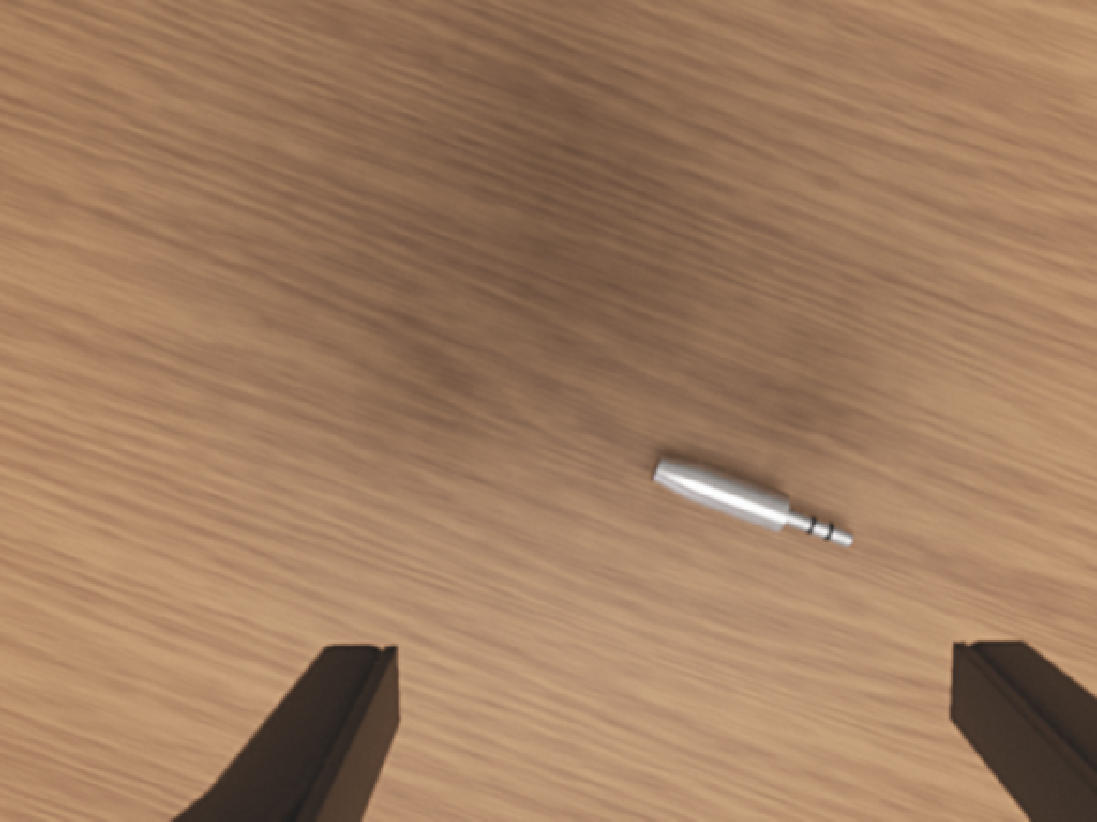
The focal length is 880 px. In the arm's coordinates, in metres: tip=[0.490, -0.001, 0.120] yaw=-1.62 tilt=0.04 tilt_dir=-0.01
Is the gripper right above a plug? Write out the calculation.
Plug: pixel (741, 500)
Spot straight below the gripper: (637, 522)
Gap right in the picture ≈ 0.019 m
Gap up in the picture ≈ 0.006 m
Picture right, in the arm's axes = (cos(yaw), sin(yaw)) = (cos(-1.62), sin(-1.62)) = (-0.049, -0.999)
Picture up, in the arm's axes = (-sin(yaw), cos(yaw)) = (0.999, -0.049)
Move = gap right · picture right + gap up · picture up = 0.019 · (-0.049, -0.999) + 0.006 · (0.999, -0.049) = (0.005, -0.019) m
Target = tip + move = (0.490, -0.001) + (0.005, -0.019) = (0.495, -0.020) m
Length of the move = √(0.005² + (-0.019)²) = 0.01965 m
Lined up (within 0.02 m)? 0.01965 < 0.02, so yes
